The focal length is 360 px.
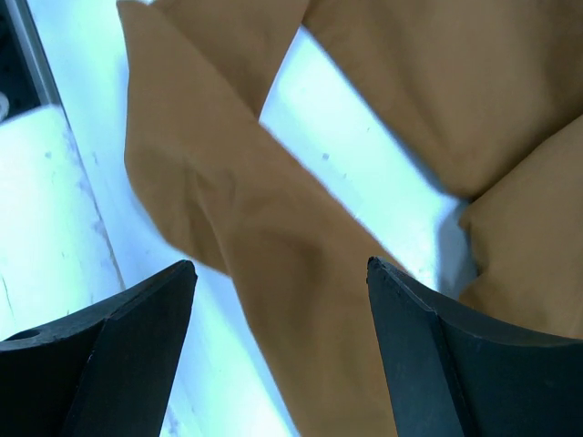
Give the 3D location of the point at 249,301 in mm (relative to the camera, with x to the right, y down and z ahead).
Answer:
(-30, 56, 248)

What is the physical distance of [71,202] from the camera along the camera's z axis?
1.051 feet

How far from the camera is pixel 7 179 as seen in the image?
32.5 cm

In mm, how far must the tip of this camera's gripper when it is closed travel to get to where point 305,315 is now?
108

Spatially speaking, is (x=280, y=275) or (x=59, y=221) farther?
(x=59, y=221)

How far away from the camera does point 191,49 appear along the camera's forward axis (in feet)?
0.920

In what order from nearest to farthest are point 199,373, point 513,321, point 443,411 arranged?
point 443,411 → point 513,321 → point 199,373

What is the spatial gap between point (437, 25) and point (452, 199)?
0.166 meters

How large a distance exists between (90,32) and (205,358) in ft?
1.089

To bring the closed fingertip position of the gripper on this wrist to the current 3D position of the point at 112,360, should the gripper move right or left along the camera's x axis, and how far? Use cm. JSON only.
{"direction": "left", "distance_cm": 3.6}

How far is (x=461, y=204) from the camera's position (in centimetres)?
31.2

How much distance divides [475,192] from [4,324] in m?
0.416

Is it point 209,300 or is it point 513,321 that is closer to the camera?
point 513,321

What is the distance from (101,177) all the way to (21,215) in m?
0.077

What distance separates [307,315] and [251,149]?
12.3 centimetres

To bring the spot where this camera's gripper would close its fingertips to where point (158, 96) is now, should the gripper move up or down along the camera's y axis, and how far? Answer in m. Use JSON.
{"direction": "up", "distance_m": 0.114}

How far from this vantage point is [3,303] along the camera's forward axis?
304 millimetres

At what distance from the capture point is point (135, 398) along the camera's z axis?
0.093 meters

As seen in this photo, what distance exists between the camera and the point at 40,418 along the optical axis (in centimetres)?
6.2

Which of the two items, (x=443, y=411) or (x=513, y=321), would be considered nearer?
(x=443, y=411)

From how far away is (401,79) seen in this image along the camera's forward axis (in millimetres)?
329

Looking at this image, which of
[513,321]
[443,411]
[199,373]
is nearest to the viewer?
[443,411]

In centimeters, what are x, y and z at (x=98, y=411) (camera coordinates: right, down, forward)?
(-4.2, 4.1, 7.7)

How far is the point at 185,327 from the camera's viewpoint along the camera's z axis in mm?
135

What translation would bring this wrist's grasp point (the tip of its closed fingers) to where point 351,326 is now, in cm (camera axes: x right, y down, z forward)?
(4.4, 5.1, 9.1)

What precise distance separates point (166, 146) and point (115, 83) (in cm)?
13.1

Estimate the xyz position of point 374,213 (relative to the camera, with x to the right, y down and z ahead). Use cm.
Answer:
(7.1, -0.7, 31.2)
